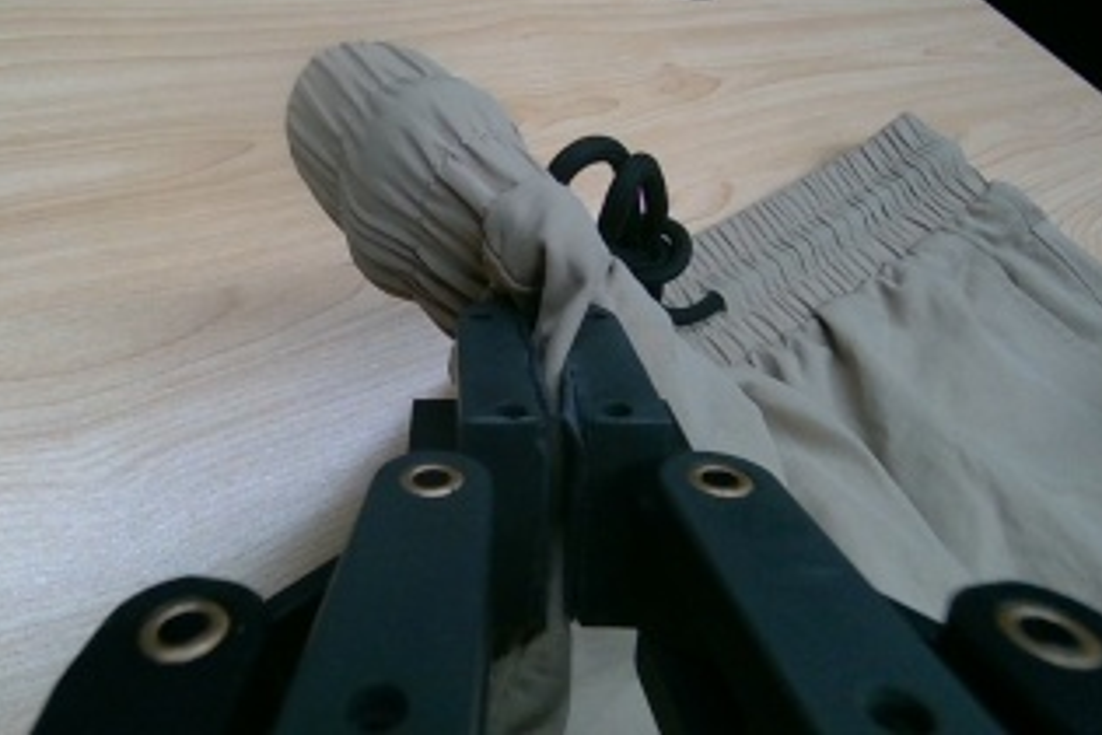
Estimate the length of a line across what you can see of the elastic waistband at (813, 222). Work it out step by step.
Physical size ≈ 5.3 cm
Endpoints: (791, 183), (853, 289)
Apparent size = √((853 - 791)² + (289 - 183)²) = 123 px
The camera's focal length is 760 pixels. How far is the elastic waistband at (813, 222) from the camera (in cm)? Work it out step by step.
Distance from the camera = focal length × physical size / apparent size = 760 × 5.3 / 123 = 32.7 cm
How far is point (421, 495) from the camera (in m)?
0.07
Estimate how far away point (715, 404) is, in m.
0.16
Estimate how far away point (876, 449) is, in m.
0.26
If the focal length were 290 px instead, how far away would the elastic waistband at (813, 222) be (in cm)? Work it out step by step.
Distance from the camera = focal length × physical size / apparent size = 290 × 5.3 / 123 = 12.5 cm
